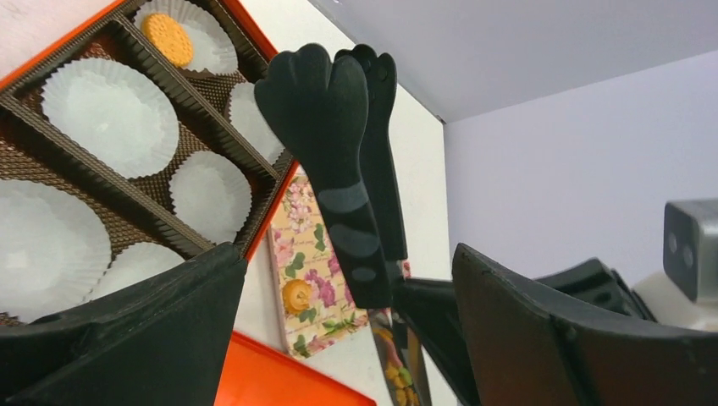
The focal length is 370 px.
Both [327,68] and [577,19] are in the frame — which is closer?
[327,68]

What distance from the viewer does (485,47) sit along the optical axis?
26.52 inches

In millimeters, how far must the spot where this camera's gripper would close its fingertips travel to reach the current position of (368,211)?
22

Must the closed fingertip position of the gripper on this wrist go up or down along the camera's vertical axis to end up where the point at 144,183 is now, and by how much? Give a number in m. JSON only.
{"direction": "up", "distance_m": 0.036}

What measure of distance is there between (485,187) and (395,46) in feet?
1.27

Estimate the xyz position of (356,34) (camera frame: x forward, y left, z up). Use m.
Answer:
(0.643, 0.002, 0.305)

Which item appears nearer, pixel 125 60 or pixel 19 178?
pixel 19 178

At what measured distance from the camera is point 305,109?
140mm

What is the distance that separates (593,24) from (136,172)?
715 millimetres

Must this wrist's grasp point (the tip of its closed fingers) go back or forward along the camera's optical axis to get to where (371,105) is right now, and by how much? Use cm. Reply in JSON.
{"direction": "forward", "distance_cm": 4.9}

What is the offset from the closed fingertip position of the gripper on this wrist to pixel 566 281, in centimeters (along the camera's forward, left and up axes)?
(4.8, -11.9, -2.3)

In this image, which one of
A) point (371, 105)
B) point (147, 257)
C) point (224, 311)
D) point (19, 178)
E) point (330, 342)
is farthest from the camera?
point (330, 342)

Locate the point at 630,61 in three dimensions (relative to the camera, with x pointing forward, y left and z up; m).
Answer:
(0.697, -0.526, 0.282)

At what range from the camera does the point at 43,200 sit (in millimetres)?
247

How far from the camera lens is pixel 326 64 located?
13.6cm

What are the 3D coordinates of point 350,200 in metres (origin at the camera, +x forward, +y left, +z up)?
(0.158, 0.003, 0.003)

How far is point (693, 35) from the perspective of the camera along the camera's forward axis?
2.074 ft

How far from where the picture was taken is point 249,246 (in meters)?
0.34

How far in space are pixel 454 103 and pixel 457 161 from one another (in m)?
0.14

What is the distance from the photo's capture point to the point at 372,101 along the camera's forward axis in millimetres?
197

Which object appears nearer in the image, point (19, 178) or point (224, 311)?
point (224, 311)

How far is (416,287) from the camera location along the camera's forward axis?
0.21 meters

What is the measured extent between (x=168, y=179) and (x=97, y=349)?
11.27 inches

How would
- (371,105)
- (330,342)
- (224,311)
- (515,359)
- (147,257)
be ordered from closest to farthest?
1. (515,359)
2. (224,311)
3. (371,105)
4. (147,257)
5. (330,342)

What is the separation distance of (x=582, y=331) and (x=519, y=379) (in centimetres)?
2.9

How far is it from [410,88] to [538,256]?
0.45m

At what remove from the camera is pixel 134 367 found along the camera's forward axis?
7.8 centimetres
